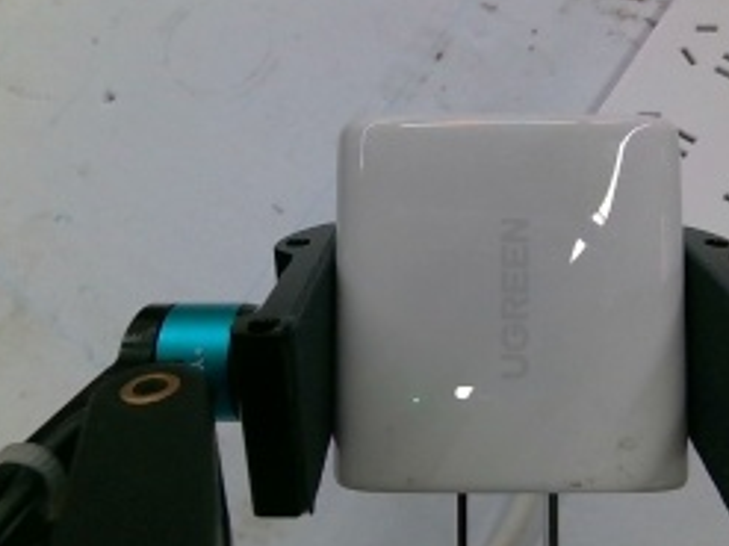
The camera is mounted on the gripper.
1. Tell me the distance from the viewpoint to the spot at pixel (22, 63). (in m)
0.32 m
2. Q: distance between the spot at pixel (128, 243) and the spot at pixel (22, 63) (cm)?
11 cm
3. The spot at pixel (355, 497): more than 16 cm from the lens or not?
Yes
